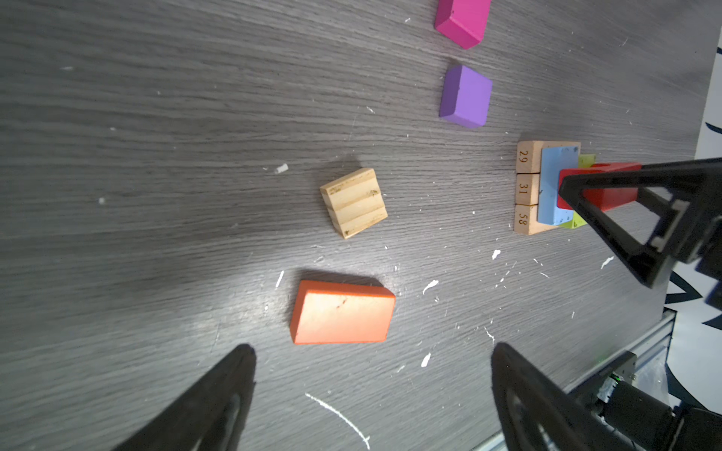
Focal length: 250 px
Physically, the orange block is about 0.063 meters in length.
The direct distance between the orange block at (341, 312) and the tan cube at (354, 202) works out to 0.061 meters.
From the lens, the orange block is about 0.148 meters away.
